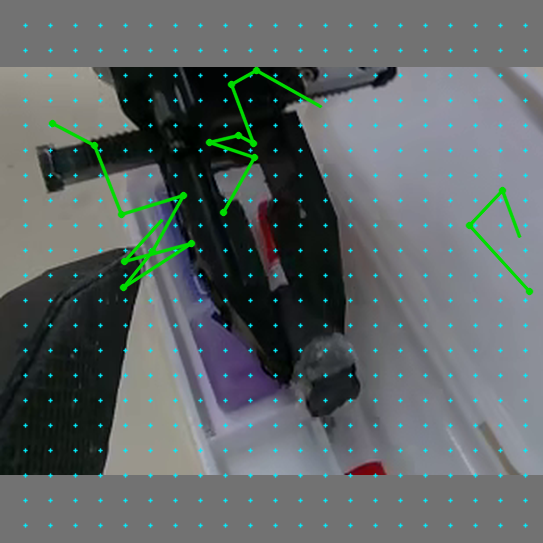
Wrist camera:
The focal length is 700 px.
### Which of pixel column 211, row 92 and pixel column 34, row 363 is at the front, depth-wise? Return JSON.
{"value": "pixel column 34, row 363"}

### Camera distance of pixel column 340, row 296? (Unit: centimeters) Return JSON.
{"value_cm": 19.9}

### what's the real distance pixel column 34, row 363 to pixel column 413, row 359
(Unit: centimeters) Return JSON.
{"value_cm": 21.0}

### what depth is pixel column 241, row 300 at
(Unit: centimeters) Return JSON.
{"value_cm": 19.1}

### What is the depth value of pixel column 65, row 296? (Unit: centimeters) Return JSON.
{"value_cm": 8.0}

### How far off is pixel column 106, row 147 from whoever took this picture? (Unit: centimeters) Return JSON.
{"value_cm": 20.5}

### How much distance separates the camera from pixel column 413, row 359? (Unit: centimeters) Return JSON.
{"value_cm": 26.5}

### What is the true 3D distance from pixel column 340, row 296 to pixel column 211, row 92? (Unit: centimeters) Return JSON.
{"value_cm": 6.7}

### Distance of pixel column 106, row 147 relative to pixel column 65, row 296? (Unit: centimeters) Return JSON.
{"value_cm": 13.4}

